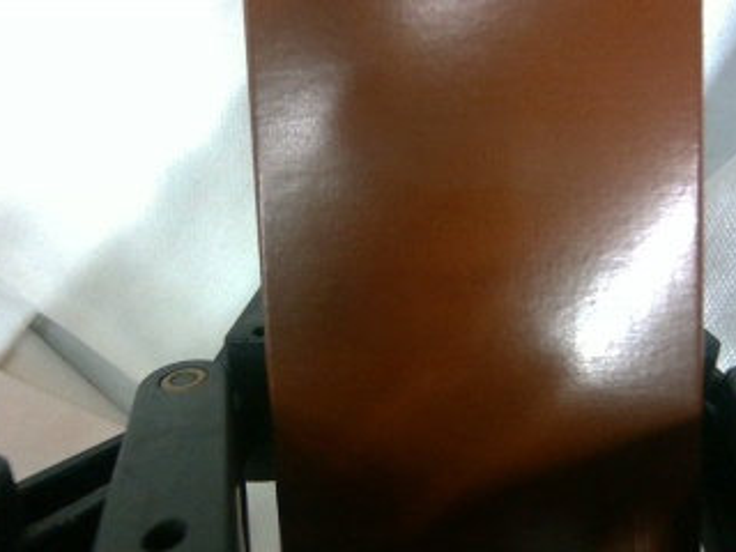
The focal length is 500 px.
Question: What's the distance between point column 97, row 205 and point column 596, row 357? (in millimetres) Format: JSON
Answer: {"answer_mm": 131}

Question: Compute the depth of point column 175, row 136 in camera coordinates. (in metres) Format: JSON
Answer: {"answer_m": 0.132}

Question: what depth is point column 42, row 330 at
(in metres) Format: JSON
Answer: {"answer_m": 0.154}

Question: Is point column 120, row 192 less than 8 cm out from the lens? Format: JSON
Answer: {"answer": false}

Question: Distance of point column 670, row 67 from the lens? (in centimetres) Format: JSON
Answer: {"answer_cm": 6.2}

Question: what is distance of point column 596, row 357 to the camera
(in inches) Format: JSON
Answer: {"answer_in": 2.6}

